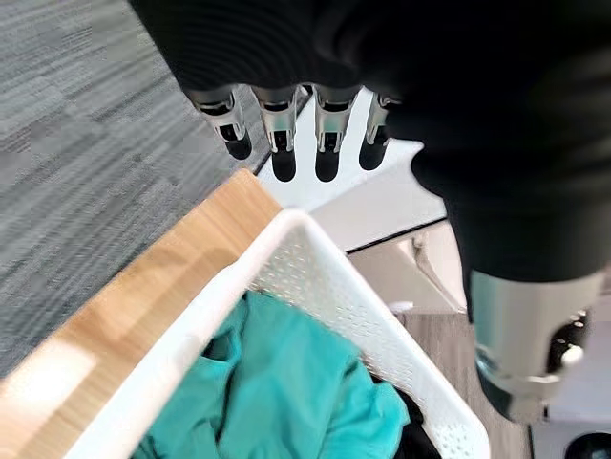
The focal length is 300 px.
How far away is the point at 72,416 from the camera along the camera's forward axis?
0.667ft

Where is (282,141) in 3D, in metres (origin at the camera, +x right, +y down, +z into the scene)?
(-0.017, -0.058, 0.163)

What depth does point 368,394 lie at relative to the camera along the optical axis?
11.69 inches

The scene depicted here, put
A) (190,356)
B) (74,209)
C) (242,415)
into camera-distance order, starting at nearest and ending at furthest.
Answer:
(190,356), (242,415), (74,209)

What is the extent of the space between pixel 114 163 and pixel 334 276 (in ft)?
2.695

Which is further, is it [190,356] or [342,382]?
[342,382]

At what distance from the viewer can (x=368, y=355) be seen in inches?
13.27

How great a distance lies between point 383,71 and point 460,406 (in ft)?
1.235

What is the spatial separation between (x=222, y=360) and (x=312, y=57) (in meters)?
0.243

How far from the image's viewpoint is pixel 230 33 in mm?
60

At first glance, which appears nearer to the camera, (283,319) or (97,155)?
(283,319)

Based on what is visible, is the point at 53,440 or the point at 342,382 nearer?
the point at 53,440

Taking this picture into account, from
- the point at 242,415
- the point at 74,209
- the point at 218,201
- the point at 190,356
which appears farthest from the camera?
the point at 74,209

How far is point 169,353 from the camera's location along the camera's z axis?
0.185 metres

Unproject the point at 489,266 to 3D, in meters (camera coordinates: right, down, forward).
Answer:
(0.035, 0.004, 0.059)

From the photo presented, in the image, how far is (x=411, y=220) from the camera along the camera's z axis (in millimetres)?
397

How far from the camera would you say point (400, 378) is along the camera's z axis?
34.3cm

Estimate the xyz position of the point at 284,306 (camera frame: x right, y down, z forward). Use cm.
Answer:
(-3.1, 6.4, 31.9)

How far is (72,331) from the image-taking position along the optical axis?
0.760ft

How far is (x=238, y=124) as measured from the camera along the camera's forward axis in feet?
0.474

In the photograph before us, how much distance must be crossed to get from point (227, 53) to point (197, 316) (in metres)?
0.174

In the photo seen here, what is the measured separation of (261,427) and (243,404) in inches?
0.98
